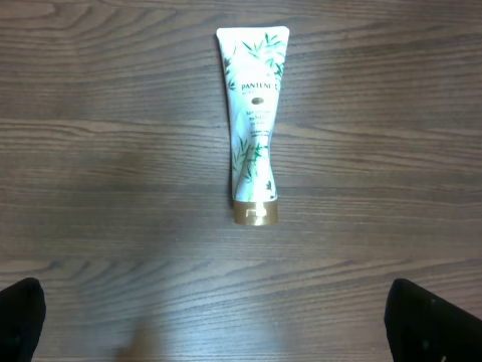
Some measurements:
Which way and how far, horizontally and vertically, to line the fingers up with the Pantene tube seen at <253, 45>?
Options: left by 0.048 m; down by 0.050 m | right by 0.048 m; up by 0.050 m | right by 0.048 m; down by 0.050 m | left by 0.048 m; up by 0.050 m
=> right by 0.048 m; up by 0.050 m
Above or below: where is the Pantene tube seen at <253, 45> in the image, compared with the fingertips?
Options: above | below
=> above
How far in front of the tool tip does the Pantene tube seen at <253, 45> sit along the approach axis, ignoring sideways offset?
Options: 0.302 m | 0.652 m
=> 0.302 m
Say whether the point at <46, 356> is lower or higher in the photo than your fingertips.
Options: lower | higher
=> lower
